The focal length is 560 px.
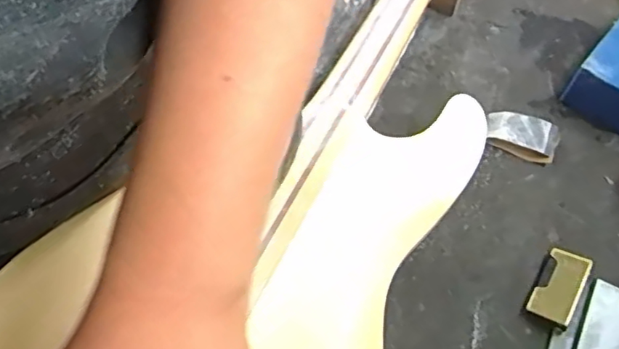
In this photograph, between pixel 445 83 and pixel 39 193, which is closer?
pixel 39 193

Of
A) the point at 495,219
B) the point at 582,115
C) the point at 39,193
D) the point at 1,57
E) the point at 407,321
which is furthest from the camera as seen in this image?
the point at 582,115

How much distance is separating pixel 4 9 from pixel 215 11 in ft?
0.263

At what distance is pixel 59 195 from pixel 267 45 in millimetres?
192

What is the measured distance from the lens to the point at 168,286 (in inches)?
8.87

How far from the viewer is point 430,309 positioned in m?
0.481

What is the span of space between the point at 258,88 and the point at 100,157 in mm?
168

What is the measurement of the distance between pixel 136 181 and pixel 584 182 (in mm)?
478

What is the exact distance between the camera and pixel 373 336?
0.432 meters

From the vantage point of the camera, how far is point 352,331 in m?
0.429

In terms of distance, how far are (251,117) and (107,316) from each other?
100mm

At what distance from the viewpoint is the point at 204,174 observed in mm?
228

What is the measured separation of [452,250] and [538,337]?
0.331ft

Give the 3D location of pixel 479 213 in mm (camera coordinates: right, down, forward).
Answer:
(161, 37, 533)

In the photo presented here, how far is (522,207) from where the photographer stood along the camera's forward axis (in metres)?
0.538

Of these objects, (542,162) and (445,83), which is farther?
(445,83)

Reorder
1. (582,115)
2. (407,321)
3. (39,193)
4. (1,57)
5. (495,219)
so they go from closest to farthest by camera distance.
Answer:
(1,57) → (39,193) → (407,321) → (495,219) → (582,115)

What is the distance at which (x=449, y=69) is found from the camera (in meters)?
0.635

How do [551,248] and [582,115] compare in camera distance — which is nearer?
[551,248]

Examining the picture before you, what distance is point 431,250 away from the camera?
0.511m

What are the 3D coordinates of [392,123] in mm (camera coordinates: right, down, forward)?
(88, -54, 596)

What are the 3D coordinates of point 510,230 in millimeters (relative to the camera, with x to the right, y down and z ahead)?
(189, 52, 526)

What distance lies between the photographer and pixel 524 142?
1.844 feet
